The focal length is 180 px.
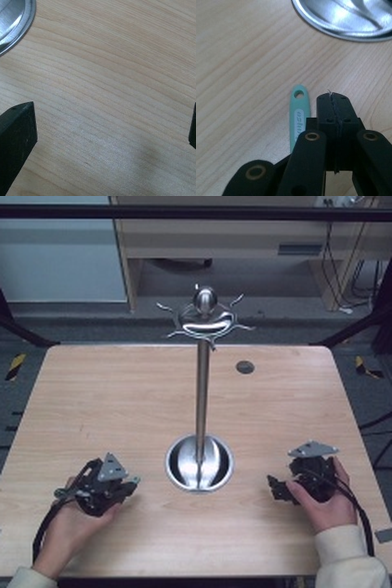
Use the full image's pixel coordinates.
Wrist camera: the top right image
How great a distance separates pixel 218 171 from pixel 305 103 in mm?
77

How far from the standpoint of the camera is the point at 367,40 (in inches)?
5.95

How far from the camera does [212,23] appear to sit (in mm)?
185

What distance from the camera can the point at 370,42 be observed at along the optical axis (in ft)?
0.499

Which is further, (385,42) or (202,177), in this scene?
(385,42)

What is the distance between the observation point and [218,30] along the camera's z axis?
18.0 cm

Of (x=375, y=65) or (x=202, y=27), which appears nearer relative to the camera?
(x=375, y=65)

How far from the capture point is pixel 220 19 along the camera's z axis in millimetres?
186

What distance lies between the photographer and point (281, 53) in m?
0.160

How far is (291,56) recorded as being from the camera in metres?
0.157

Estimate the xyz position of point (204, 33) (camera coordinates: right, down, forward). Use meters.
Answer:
(-0.086, -0.063, 0.181)

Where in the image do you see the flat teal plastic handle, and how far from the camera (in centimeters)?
(297, 114), 12.9 centimeters

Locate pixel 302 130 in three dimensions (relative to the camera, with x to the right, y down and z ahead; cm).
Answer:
(0.6, 2.2, 12.0)

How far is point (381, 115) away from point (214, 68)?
0.145 meters

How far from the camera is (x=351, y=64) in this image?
146 mm

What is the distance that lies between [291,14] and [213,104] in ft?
0.364

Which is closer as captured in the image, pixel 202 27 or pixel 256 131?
pixel 256 131
